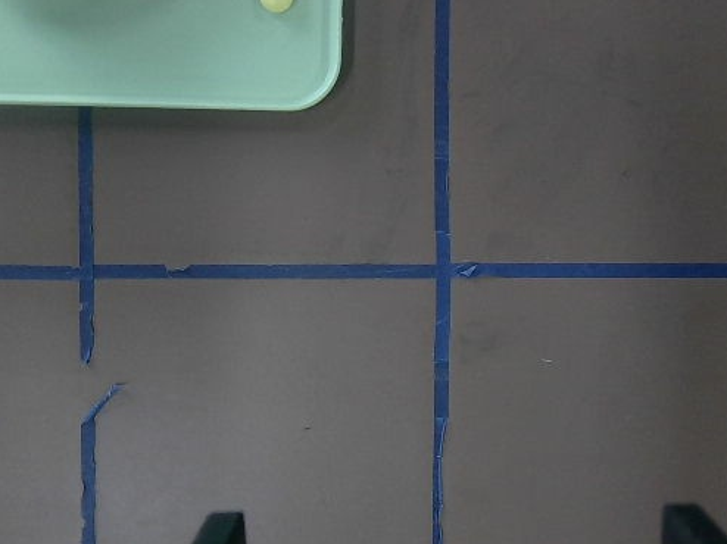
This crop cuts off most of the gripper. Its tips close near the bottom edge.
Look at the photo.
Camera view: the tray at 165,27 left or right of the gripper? left
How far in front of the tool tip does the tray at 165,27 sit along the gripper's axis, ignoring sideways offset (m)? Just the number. 0.320
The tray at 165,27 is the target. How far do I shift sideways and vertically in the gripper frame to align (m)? left: 0.172 and up: 0.195
